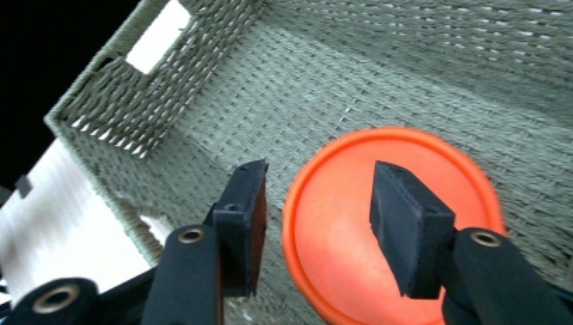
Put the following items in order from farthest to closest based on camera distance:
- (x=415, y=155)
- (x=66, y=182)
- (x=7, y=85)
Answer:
(x=7, y=85) > (x=66, y=182) > (x=415, y=155)

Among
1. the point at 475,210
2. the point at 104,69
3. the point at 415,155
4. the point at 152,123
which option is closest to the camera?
the point at 475,210

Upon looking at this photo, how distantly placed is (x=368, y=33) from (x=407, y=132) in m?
0.134

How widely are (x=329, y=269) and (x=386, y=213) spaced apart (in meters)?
0.146

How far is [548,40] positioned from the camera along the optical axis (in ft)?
0.647

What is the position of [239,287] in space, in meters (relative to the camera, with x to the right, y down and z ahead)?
(-0.012, 0.031, 0.075)

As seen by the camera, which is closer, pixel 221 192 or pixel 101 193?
pixel 101 193

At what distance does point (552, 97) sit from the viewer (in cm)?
21.9

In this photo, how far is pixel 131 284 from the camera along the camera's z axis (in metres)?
0.064

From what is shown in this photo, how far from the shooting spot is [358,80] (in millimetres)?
291

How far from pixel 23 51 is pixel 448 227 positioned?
0.811 m

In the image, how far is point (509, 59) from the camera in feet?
0.757

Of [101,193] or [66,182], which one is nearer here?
[101,193]

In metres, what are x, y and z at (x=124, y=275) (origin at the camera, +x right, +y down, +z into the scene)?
(-0.177, 0.123, 0.333)

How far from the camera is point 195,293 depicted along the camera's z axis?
52 millimetres

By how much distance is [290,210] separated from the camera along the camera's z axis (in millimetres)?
242

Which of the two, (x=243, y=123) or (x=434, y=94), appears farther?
(x=243, y=123)

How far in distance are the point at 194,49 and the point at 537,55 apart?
0.315 metres

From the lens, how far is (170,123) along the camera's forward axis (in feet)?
1.219

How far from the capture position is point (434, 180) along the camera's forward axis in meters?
0.214

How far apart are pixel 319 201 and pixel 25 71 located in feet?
2.321

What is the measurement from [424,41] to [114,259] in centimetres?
39.4

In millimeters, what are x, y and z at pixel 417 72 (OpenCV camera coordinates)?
(116, -80, 268)
